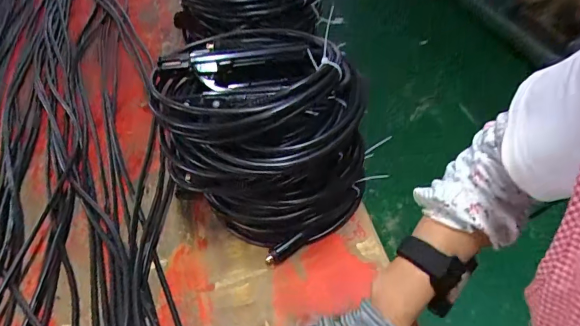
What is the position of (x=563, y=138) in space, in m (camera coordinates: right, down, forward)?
(0.182, -0.016, 0.263)

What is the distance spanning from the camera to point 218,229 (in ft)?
2.010

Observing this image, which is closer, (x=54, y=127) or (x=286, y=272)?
(x=286, y=272)

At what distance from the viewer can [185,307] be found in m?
0.537

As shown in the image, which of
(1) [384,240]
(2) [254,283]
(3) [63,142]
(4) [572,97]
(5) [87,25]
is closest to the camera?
(4) [572,97]

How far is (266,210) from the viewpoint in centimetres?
51.5

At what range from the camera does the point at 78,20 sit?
1106 mm

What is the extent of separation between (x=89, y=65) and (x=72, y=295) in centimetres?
59.6

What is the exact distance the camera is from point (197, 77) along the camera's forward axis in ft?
1.624

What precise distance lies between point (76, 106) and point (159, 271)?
1.561 feet

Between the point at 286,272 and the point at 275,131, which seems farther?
the point at 286,272

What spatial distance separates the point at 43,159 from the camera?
0.739 m

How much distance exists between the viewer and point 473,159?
362 millimetres

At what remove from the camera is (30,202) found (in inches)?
26.57

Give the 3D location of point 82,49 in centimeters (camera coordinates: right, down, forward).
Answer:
(-53.0, -29.0, 101.0)

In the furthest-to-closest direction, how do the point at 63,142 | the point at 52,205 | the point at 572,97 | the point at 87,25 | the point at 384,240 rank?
the point at 384,240 > the point at 87,25 > the point at 63,142 > the point at 52,205 > the point at 572,97

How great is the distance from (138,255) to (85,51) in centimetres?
65.8

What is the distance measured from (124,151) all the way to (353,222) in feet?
1.489

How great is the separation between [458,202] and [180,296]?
389mm

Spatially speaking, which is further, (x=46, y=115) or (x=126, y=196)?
(x=46, y=115)

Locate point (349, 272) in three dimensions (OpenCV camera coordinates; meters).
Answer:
(0.082, 0.152, 0.548)

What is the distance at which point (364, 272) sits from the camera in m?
0.545

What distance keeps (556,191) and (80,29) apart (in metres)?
1.150
